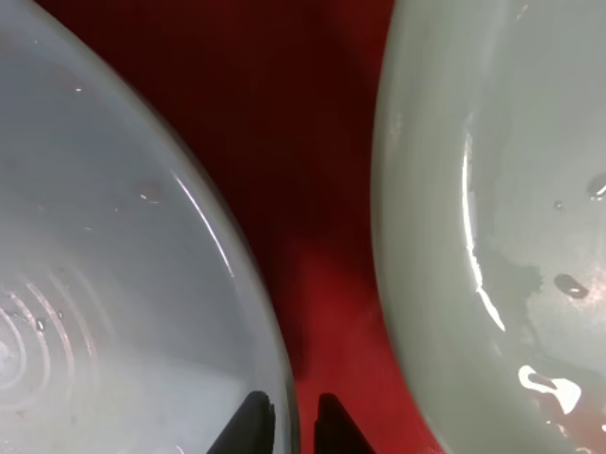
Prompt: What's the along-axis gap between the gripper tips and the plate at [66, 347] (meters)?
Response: roughly 0.026m

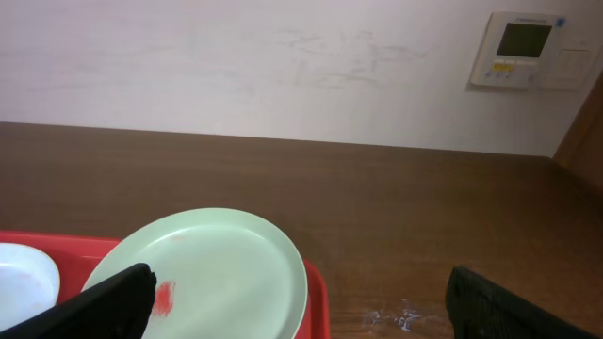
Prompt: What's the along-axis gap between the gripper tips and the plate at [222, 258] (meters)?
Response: roughly 0.169m

